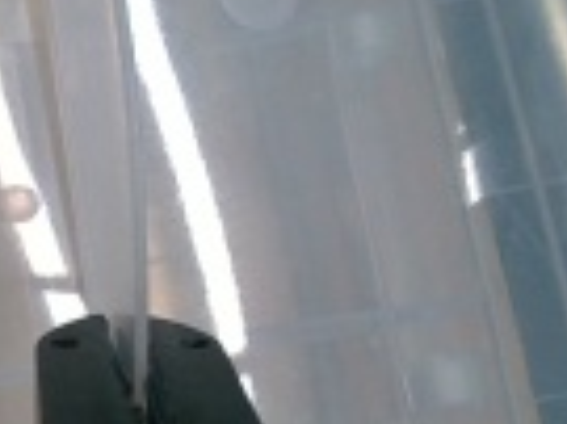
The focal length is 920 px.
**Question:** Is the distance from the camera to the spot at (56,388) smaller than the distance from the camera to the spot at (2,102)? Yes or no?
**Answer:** yes

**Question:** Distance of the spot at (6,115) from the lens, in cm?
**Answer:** 30.5 cm.

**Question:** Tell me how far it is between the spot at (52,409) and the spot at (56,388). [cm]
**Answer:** Looks like 0.4 cm.

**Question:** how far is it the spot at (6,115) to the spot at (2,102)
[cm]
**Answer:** My estimate is 0.5 cm.

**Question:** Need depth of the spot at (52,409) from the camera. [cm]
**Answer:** About 8.6 cm.

